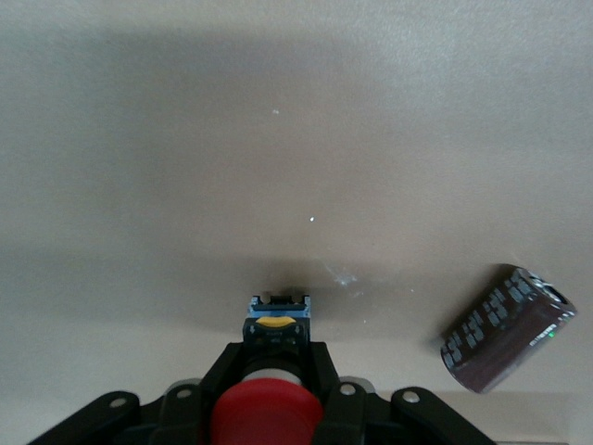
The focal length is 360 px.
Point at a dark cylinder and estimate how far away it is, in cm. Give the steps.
Position in the image: (507, 327)
Opposite edges: (458, 381), (545, 282)
Size in pixels = sqrt((545 - 458)**2 + (381 - 282)**2) = 132 px
Physical size ~ 6.5 cm
Depth = focal length * physical size / size in pixels = 360 * 6.5 / 132 = 17.7 cm
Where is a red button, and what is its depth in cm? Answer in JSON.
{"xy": [263, 415], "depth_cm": 10.7}
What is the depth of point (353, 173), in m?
0.161
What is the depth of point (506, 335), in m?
0.167
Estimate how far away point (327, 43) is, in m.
0.138
